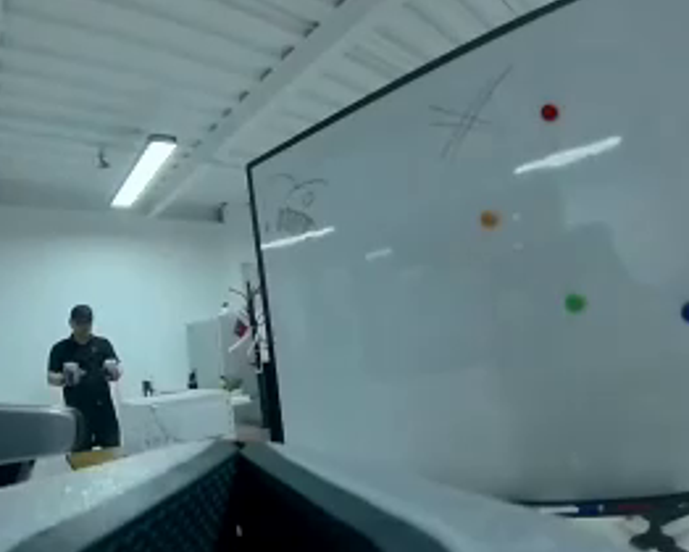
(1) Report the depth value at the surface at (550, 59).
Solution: Looks like 679 mm.
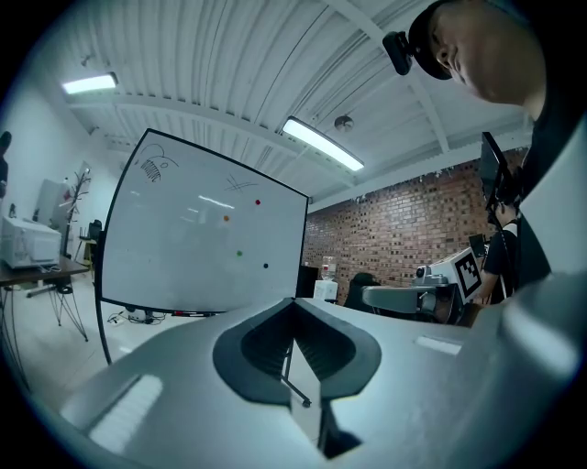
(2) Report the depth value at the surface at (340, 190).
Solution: Looks like 2916 mm.
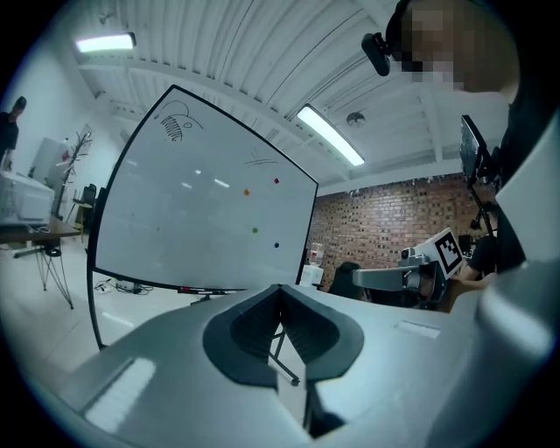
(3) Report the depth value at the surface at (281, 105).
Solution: Looks like 1498 mm.
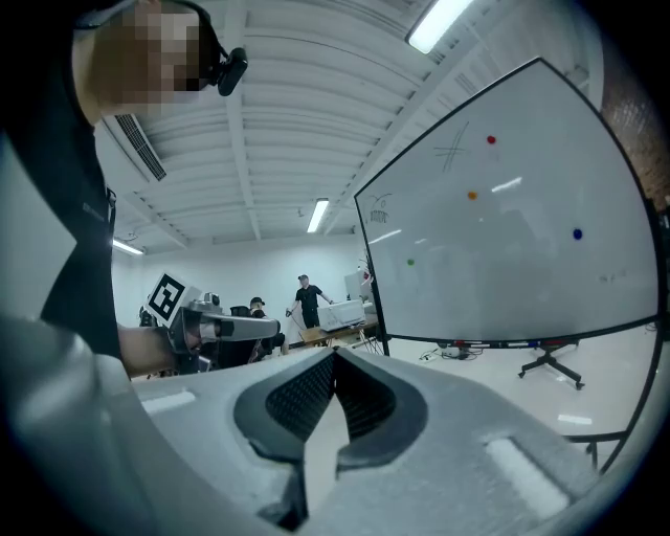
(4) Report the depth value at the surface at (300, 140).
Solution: Looks like 1591 mm.
